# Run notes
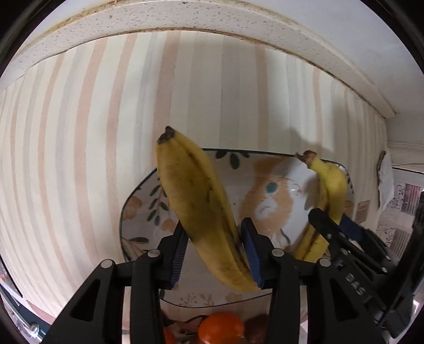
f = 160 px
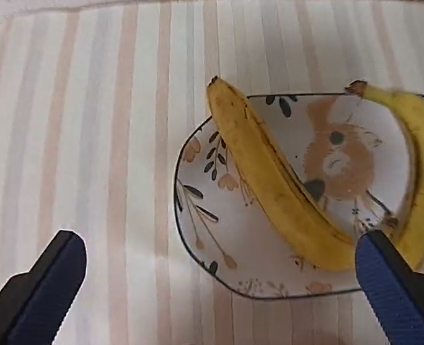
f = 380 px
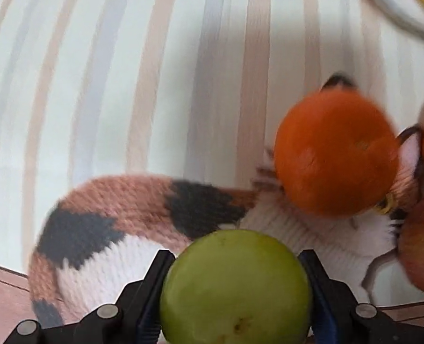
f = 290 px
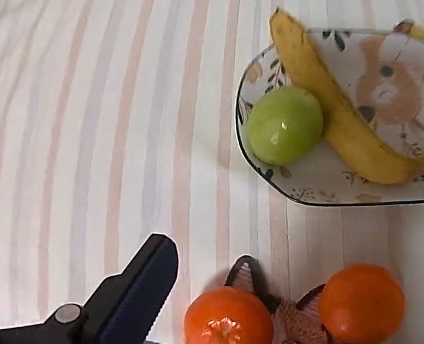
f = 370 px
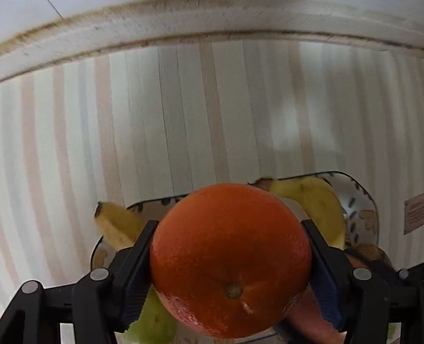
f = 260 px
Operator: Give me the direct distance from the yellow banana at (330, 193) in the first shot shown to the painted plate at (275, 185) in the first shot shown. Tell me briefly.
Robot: About 0.060 m.
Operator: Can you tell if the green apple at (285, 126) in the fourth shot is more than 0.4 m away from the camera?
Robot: No
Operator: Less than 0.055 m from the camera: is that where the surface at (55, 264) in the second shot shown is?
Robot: No
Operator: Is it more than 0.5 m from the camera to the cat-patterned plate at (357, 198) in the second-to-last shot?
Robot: No
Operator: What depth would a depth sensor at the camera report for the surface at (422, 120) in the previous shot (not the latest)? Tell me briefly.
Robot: It's roughly 0.280 m from the lens.
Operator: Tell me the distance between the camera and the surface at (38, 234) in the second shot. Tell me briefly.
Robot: That's 0.298 m.
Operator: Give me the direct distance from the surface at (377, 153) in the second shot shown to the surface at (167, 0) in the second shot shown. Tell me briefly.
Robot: Around 0.255 m, point to point.
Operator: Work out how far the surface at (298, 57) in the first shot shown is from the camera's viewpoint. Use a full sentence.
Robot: The surface at (298, 57) in the first shot shown sits about 0.142 m away.
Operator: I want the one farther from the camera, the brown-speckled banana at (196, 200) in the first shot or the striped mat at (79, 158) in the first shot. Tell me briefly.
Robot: The striped mat is farther.
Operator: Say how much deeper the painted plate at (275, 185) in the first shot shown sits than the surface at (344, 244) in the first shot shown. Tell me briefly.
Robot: Roughly 0.053 m farther from the camera.
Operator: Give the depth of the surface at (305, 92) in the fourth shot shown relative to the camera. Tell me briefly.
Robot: That's 0.252 m.
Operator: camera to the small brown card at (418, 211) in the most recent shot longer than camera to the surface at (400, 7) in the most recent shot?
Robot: Yes
